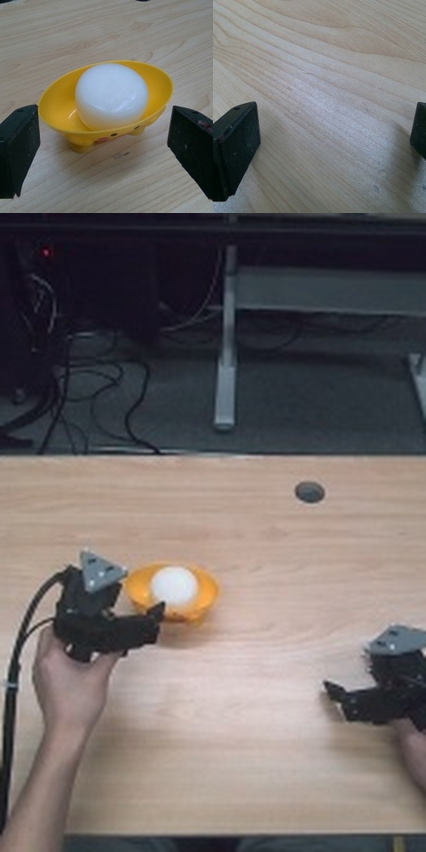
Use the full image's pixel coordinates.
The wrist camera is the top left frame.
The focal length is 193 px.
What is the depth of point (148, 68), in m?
0.20
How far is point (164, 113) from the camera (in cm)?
23.0
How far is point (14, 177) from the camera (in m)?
0.07
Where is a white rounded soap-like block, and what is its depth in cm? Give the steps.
Location: (112, 95)
Opposite edges: (76, 103), (146, 87)
Apparent size = √((146 − 76)² + (103 − 87)²) = 72 px
Physical size ≈ 6.3 cm
Distance = focal length × physical size ÷ apparent size = 193 × 6.3 ÷ 72 = 16.9 cm
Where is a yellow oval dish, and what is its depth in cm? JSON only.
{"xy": [59, 104], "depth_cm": 18.7}
